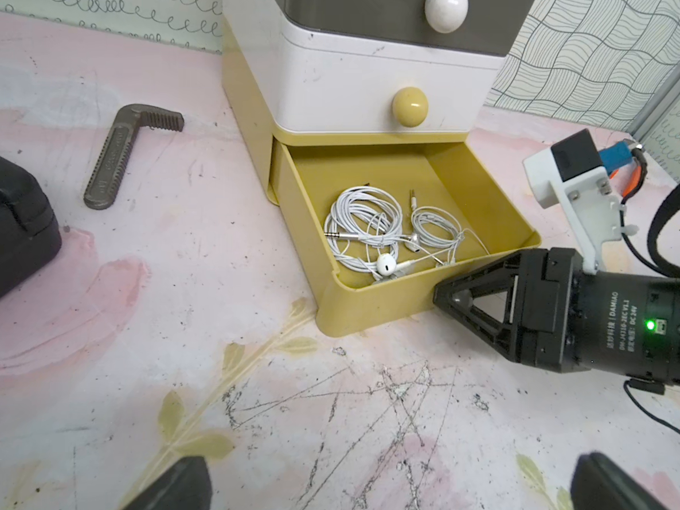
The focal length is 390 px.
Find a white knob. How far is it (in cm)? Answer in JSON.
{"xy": [446, 0], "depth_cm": 24.4}
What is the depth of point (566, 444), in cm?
29.0
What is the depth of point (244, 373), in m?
0.25
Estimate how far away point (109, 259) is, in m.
0.27
